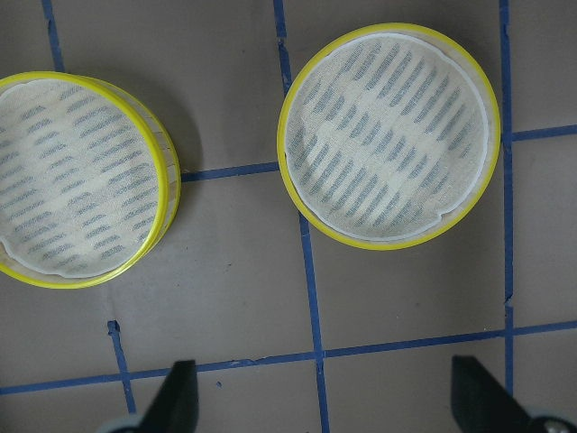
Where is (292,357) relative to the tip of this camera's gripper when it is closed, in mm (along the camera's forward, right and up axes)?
(353, -9, -114)

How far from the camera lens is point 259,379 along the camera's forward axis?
1.701 feet

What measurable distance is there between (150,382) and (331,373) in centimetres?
22.4

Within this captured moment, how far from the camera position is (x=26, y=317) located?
1.634 ft

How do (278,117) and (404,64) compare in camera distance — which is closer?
(404,64)

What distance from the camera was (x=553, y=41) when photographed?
17.51 inches

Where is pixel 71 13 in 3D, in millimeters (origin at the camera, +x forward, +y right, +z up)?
(431, -225, 212)

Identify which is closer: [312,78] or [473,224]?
[312,78]

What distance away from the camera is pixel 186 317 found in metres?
0.501

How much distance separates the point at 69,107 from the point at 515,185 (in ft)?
1.597

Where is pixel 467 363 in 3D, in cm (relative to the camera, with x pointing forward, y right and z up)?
(13.7, 5.8, -4.8)

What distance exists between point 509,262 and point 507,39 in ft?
0.821

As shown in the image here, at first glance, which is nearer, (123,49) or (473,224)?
(123,49)

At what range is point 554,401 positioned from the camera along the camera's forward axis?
0.531 m

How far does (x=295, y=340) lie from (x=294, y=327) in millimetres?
17

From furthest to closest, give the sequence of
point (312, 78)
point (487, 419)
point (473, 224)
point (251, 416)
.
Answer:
point (251, 416), point (473, 224), point (312, 78), point (487, 419)

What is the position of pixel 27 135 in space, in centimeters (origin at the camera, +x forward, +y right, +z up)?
(42.6, -26.8, 8.4)

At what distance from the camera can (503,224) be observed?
48.4 cm

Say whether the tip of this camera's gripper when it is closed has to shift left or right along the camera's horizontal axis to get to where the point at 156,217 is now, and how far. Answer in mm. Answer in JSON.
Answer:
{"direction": "left", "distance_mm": 143}

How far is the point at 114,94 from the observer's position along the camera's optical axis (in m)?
0.389

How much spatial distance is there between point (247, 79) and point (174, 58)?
0.080m

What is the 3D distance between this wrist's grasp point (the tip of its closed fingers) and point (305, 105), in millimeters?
319

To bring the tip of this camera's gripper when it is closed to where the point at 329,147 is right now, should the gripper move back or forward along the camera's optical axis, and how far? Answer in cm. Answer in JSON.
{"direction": "forward", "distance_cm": 27.9}

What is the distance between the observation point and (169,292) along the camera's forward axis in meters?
0.495

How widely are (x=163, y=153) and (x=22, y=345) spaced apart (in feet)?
1.005

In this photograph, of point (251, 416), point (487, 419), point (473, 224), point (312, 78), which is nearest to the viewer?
point (487, 419)

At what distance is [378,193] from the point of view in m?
0.450
